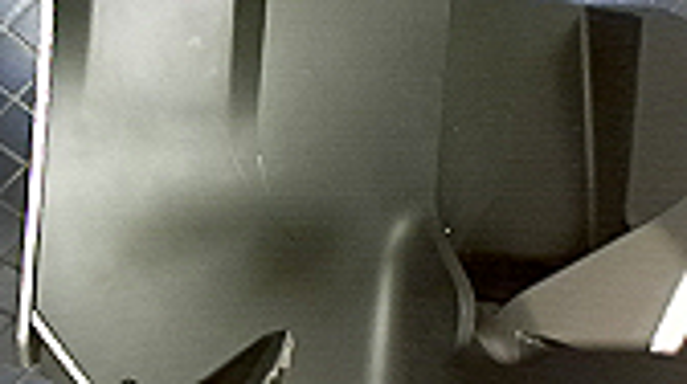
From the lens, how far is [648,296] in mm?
155

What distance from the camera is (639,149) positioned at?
311 mm

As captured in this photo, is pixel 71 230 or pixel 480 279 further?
pixel 480 279

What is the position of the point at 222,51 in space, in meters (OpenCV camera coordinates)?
(-0.062, -0.081, 0.196)

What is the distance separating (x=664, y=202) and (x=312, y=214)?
327 mm

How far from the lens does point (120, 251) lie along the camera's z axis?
186mm

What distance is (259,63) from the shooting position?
20.5 centimetres

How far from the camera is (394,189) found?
0.771 feet

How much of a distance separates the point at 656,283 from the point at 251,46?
224 mm

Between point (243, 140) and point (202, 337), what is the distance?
0.364 ft

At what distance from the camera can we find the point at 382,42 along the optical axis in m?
0.229

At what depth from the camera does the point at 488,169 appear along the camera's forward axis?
29.7 cm

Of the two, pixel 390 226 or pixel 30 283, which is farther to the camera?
pixel 390 226

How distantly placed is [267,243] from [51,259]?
0.342 feet

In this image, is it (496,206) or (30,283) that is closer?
(30,283)

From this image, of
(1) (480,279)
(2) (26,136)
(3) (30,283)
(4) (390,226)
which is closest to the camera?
(3) (30,283)

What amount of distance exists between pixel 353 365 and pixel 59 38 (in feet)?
0.778

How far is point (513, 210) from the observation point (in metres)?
0.306

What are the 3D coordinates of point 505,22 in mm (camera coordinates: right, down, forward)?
(144, -156, 315)

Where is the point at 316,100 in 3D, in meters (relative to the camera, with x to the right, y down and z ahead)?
(-0.013, -0.060, 0.217)

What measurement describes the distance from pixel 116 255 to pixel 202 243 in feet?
0.136

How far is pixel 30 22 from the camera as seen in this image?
396mm

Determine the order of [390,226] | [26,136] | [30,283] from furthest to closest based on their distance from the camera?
[26,136] > [390,226] > [30,283]
